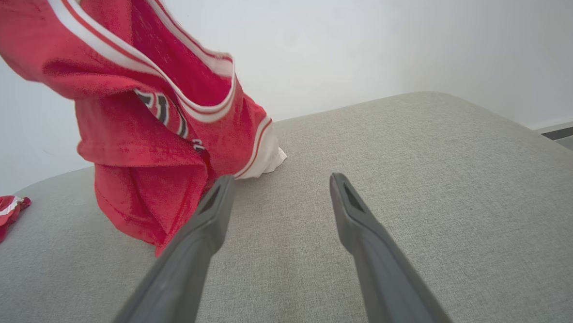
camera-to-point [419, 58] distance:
62.5 cm
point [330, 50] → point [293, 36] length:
10.0 cm
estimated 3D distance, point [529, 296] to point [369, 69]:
58.9 cm
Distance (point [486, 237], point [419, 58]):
57.2 cm
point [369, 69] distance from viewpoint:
63.5 cm
